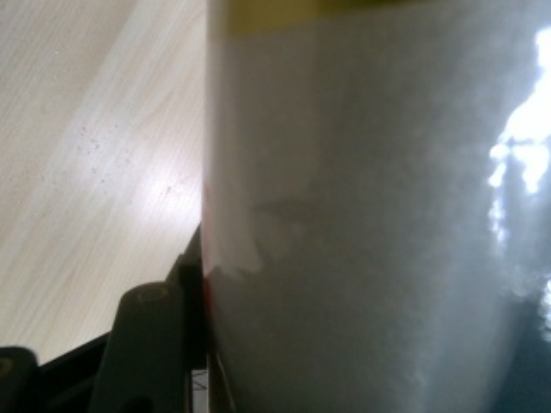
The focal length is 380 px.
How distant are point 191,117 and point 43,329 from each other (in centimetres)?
18.9

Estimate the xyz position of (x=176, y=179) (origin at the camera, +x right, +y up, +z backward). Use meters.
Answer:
(-0.088, 0.024, -0.333)

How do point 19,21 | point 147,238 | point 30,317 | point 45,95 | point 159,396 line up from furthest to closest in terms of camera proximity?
point 147,238 → point 30,317 → point 45,95 → point 19,21 → point 159,396

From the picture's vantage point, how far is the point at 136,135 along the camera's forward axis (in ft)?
0.827

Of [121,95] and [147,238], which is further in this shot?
[147,238]

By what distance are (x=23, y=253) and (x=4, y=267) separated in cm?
1.1

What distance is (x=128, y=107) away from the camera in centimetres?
23.4

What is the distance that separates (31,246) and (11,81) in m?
0.088

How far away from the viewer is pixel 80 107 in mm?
196

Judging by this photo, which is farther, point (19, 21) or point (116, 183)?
point (116, 183)

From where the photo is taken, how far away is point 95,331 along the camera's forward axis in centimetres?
29.2

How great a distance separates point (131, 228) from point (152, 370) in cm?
25.4

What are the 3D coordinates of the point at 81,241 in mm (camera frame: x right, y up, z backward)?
(-123, -22, -238)

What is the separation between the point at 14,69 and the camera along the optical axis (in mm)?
155

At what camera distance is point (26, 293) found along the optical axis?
208mm

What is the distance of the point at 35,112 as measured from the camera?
0.563 ft

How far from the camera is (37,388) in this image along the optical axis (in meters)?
0.058
